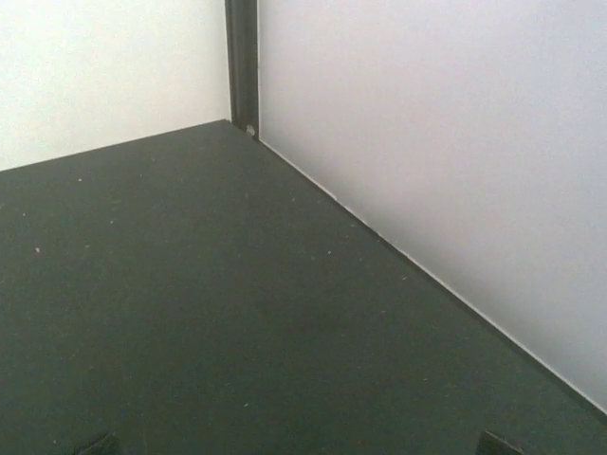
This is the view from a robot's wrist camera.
In three-dimensional space, how far apart are pixel x=524, y=331 and pixel x=427, y=32 (cm)? Answer in a sentence. -> The real-world distance between pixel x=524, y=331 and pixel x=427, y=32 is approximately 24.5 cm.
Could you estimate how far pixel x=427, y=32 is from the camera (cm)? Answer in a sentence. -> The camera sees pixel x=427, y=32 at a depth of 31.7 cm.
What's the as-the-crow-flies distance from pixel x=182, y=130 to pixel x=523, y=265 (cm)? Answer in a sentence. -> Pixel x=523, y=265 lies at a distance from pixel x=182, y=130 of about 41.8 cm.
Work out how far pixel x=182, y=130 is from the camera's viewpoint. Answer in cm. Answer in a sentence. -> From the viewpoint of this photo, pixel x=182, y=130 is 52.9 cm away.
Give me the direct distance from pixel x=79, y=209 to pixel x=121, y=354. Answer in cm. Answer in a sentence. -> distance from pixel x=79, y=209 to pixel x=121, y=354 is roughly 18.1 cm
I need to know if pixel x=523, y=265 is closer than 14 cm to the camera. (Y/N) -> N
Which one is closer up, pixel x=121, y=354 or pixel x=79, y=209? Answer in a sentence. -> From the camera's viewpoint, the closer of pixel x=121, y=354 and pixel x=79, y=209 is pixel x=121, y=354.
distance camera pixel x=551, y=88
Answer in cm. Answer in a sentence. -> Seen from the camera, pixel x=551, y=88 lies at a depth of 25.8 cm.
